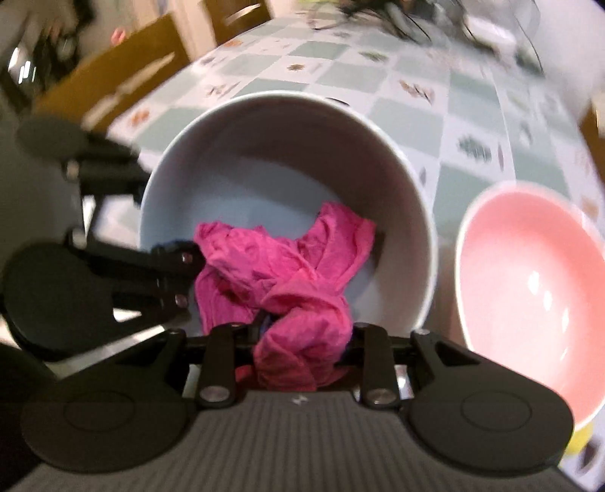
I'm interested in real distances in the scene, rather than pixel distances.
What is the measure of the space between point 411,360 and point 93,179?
0.521 feet

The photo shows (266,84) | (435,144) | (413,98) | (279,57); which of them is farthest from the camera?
(279,57)

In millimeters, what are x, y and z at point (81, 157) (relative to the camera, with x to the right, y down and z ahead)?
(-113, -47, 111)

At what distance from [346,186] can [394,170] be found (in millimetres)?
33

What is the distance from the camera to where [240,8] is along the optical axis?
65.1cm

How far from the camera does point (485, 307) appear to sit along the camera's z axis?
17.0 cm

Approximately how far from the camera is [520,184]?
242 millimetres

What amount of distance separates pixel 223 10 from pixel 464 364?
2.929 feet

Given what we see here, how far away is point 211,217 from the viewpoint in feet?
0.58

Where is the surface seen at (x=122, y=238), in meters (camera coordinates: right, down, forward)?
(-0.180, -0.008, 0.252)

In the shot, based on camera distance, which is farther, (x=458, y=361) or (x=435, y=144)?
(x=435, y=144)

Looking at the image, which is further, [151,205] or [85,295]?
[151,205]

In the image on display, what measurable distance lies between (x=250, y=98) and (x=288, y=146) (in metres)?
0.04

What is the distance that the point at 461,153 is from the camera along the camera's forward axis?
27.1 cm

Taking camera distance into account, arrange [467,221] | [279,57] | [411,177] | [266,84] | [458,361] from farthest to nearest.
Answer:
[279,57] → [266,84] → [467,221] → [411,177] → [458,361]

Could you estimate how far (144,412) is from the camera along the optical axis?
46 mm

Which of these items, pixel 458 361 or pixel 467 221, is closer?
pixel 458 361

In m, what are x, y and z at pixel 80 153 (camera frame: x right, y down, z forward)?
(-0.113, -0.049, 0.109)

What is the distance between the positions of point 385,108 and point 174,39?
1.684ft

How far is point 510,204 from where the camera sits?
149 mm

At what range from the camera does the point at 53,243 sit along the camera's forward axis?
81mm

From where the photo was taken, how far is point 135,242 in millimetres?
248

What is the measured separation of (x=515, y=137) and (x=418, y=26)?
45.3 centimetres
